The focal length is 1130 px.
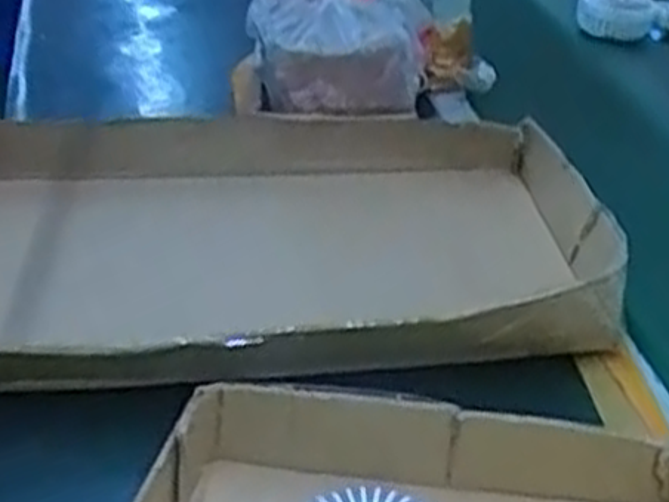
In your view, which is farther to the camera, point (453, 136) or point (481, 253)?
point (481, 253)

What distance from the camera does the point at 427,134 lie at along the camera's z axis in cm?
100.5

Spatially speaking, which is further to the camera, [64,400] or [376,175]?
[376,175]

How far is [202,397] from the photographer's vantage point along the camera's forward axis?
24.98 inches

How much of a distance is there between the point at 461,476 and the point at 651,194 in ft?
2.745

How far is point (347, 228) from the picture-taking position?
42.17 inches

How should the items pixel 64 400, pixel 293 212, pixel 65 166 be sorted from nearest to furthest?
pixel 64 400 < pixel 65 166 < pixel 293 212

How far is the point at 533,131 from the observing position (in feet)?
3.098

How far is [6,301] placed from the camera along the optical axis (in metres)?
1.053

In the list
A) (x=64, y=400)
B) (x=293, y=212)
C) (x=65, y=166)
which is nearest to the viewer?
(x=64, y=400)

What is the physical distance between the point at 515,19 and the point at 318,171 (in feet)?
1.402

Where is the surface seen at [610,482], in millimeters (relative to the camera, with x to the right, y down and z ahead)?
(154, 129, 633)

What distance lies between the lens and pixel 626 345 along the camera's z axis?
2.498 ft

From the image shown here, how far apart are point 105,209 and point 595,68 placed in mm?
677

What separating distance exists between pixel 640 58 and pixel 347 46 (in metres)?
0.537

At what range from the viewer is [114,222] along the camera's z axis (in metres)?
1.007

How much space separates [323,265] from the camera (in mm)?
1115

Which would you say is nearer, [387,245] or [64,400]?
[64,400]

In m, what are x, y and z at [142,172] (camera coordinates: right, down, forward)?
(-0.162, -0.067, 0.963)

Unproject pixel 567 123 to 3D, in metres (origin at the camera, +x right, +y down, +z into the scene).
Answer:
(0.286, -0.156, 1.376)

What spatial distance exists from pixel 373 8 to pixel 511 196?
21.9cm

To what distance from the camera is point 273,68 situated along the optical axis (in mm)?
994

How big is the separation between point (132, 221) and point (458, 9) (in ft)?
1.270
